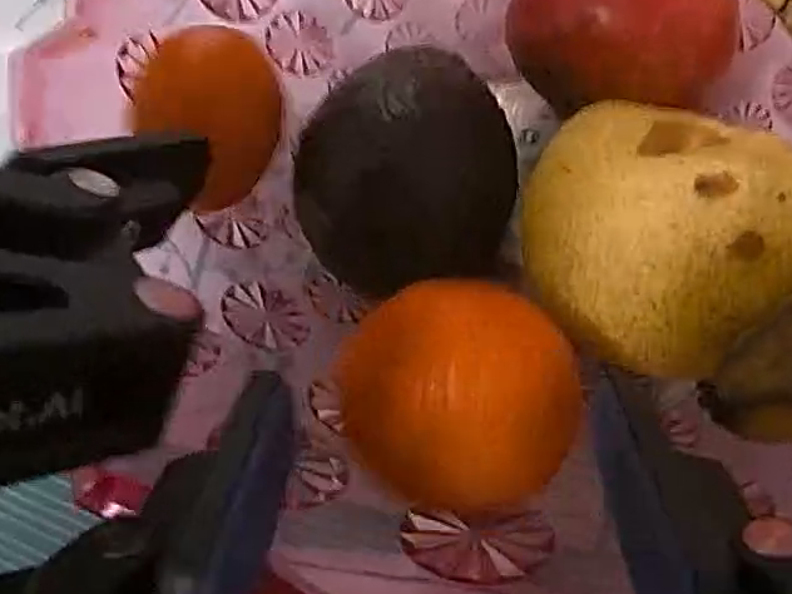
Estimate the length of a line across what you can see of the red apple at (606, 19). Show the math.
True size ≈ 6.6 cm
Edges: (502, 26), (739, 11)
Size in the image = √((739 - 502)² + (26 - 11)²) = 237 px
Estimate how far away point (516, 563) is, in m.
0.122
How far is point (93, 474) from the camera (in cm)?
11.8
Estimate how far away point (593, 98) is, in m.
0.195
